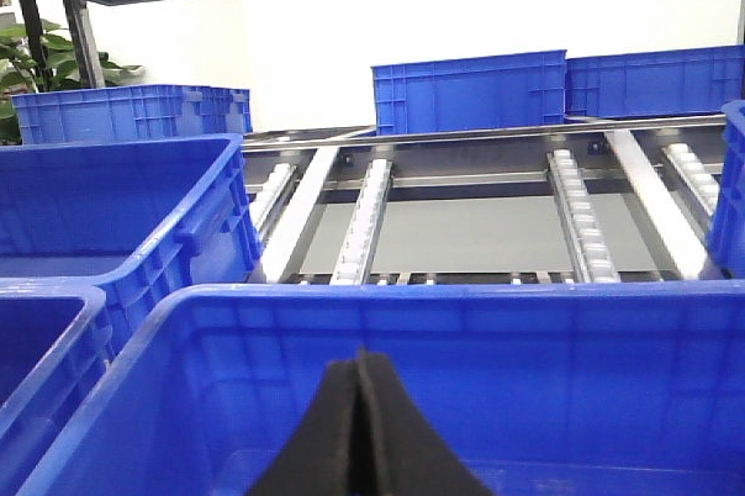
(1) Forward distance along the gripper's pointing direction, fingertips to the blue box at (33, 347) in m? No need to be exact.
Solution: 0.32
(2) The blue box at (33, 347) sits on which side of the fingers, left or right?
Solution: left
